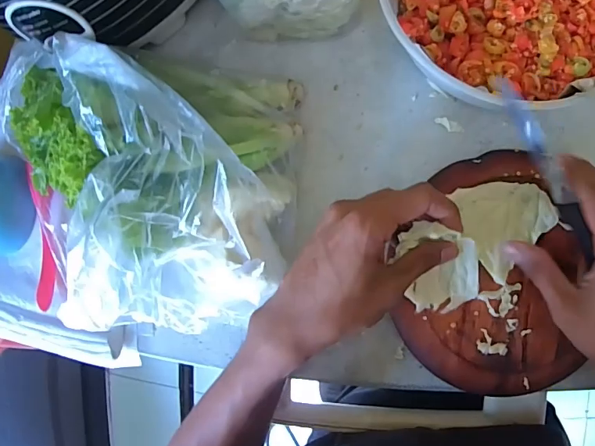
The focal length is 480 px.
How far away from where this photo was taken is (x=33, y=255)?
1.437 ft

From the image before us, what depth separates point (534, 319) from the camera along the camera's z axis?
0.317 metres

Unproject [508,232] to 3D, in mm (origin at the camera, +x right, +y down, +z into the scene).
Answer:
(150, 7, 322)

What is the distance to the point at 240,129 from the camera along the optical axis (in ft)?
1.155

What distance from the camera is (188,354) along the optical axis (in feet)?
1.325

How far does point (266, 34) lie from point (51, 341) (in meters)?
0.351

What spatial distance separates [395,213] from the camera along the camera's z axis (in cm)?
27.8

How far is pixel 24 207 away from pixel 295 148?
0.983ft

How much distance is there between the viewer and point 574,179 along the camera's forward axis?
265 mm

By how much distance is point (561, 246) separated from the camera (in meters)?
0.323

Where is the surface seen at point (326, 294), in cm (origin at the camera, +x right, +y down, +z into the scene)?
(1.7, 4.2, 28.3)

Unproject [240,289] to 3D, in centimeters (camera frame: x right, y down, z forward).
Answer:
(-4.2, 4.7, 34.4)

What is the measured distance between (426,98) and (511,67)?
3.06 inches

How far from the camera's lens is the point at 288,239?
0.365m

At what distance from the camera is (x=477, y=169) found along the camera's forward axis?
13.51 inches
